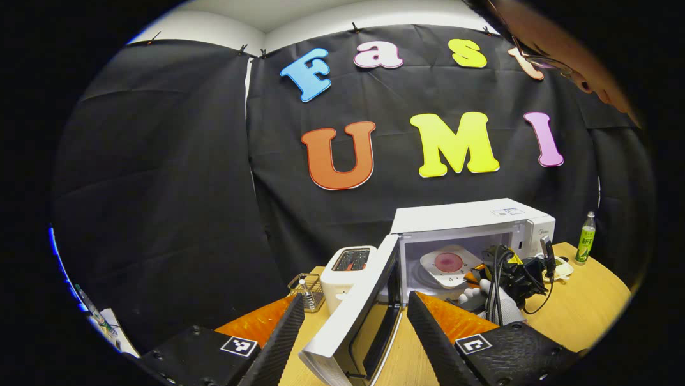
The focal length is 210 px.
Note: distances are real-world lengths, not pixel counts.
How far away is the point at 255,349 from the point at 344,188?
72.9 centimetres

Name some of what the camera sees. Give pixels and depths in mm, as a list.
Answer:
- swung-open door [356, 322]: 156 mm

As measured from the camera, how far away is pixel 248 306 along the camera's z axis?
674mm

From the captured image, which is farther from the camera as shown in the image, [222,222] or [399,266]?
[222,222]

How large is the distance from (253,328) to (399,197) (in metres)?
0.717

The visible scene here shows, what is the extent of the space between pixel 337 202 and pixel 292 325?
0.687 meters

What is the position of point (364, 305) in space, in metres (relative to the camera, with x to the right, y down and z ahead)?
(0.020, 0.130, 0.178)

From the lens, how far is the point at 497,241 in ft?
1.300

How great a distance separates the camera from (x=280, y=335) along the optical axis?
81 mm

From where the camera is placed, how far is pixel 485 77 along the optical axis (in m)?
0.610

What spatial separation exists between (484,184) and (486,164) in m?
0.092

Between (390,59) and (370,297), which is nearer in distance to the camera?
(370,297)

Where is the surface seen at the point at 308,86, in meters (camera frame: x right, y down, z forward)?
(-0.163, -0.552, 0.809)

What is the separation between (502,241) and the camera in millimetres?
377

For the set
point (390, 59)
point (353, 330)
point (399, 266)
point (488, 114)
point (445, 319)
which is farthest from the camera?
point (390, 59)

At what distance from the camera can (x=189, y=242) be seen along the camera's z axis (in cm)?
56.8

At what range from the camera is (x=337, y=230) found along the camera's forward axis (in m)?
0.781

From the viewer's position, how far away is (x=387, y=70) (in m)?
0.731
